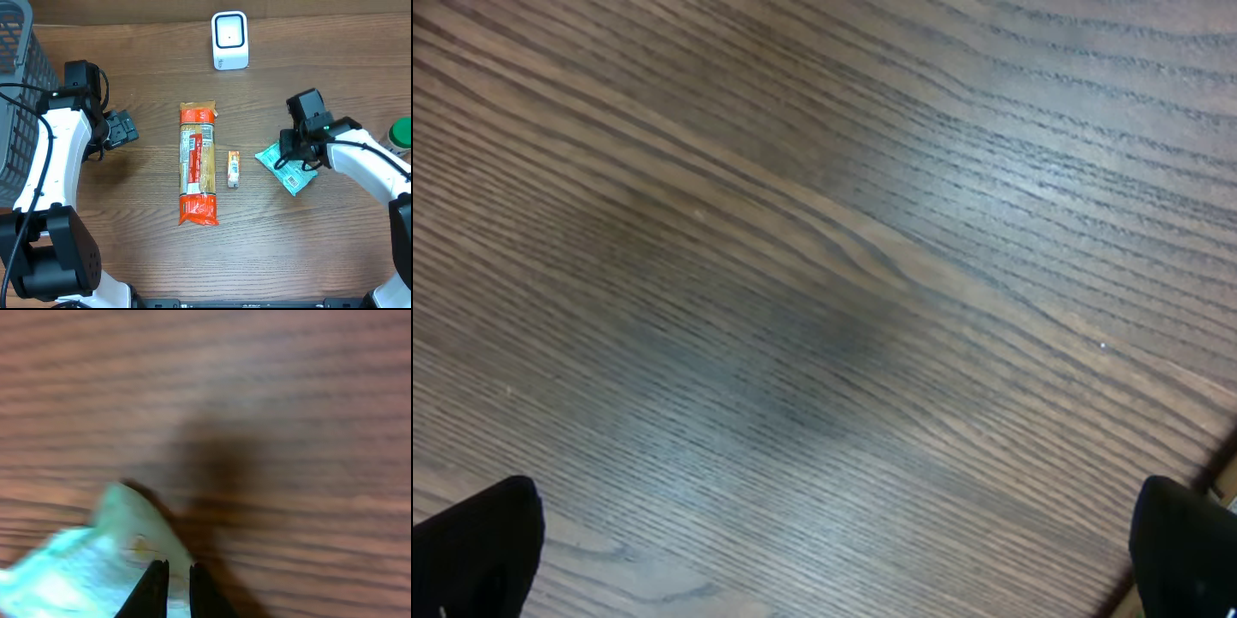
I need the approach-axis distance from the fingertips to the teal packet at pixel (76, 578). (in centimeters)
~1.9 centimeters.
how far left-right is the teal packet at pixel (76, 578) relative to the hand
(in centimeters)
Left: 4.3 centimeters.
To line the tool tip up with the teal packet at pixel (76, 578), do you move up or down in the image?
Down.
